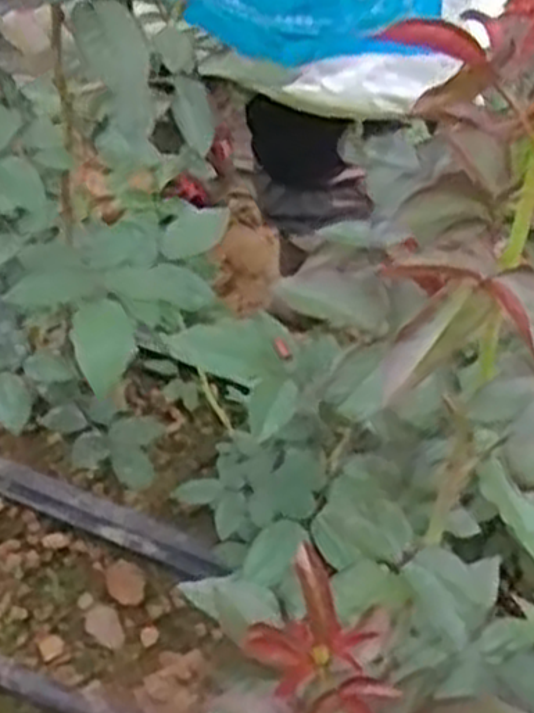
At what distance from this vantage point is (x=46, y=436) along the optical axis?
3.708ft

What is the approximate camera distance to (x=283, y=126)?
4.386 ft

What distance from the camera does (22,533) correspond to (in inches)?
41.58

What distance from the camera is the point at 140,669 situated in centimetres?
101.2

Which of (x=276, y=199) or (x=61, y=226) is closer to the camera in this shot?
(x=61, y=226)

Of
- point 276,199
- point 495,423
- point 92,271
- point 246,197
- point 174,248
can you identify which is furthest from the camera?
point 246,197

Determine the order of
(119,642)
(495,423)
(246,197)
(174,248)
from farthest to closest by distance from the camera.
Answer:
(246,197) → (119,642) → (174,248) → (495,423)

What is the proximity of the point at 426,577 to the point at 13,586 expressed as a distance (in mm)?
627

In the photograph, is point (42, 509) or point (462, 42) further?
point (42, 509)

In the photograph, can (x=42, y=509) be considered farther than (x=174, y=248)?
Yes

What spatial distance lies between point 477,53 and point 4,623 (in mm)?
790

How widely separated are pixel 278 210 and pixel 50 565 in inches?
23.11

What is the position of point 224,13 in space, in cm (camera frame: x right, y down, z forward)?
(-4.3, -33.7, 108.0)

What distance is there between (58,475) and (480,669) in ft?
2.032

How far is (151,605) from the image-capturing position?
3.393 ft

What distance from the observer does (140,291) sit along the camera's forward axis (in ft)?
2.472

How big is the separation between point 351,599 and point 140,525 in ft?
2.034

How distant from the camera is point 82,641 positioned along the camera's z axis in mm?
1011

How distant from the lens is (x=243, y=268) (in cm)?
177.7

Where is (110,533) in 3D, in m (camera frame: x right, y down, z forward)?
(-0.152, 0.171, 1.063)

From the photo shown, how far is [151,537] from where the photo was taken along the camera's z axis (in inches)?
41.71

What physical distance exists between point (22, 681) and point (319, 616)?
590 millimetres

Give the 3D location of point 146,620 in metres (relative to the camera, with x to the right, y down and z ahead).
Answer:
(-0.113, 0.247, 1.029)
